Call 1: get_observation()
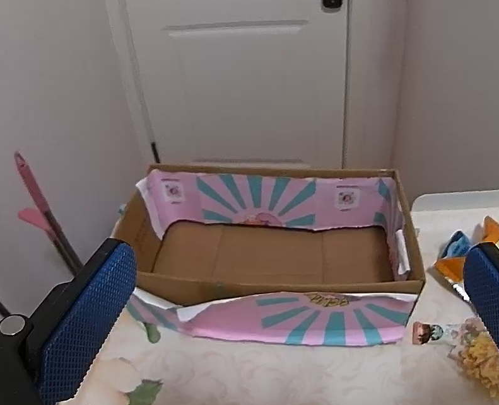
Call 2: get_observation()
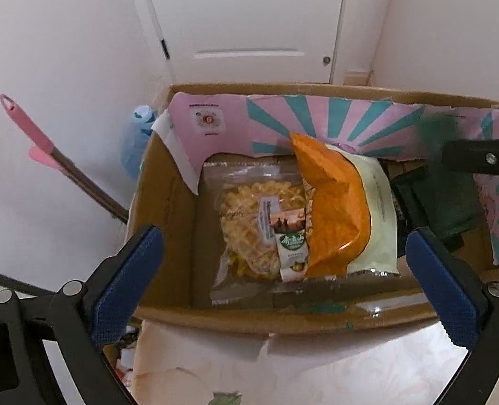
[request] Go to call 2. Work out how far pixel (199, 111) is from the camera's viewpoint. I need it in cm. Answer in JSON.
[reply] {"result_cm": 23.1}
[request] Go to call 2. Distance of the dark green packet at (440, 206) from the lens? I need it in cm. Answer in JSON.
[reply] {"result_cm": 23.3}
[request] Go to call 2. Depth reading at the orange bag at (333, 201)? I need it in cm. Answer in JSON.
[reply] {"result_cm": 20.0}
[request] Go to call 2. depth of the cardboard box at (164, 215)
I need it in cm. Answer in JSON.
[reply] {"result_cm": 20.8}
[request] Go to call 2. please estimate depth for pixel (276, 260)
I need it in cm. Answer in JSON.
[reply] {"result_cm": 22.4}
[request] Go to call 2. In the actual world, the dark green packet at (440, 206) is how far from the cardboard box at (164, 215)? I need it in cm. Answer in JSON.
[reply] {"result_cm": 24.5}
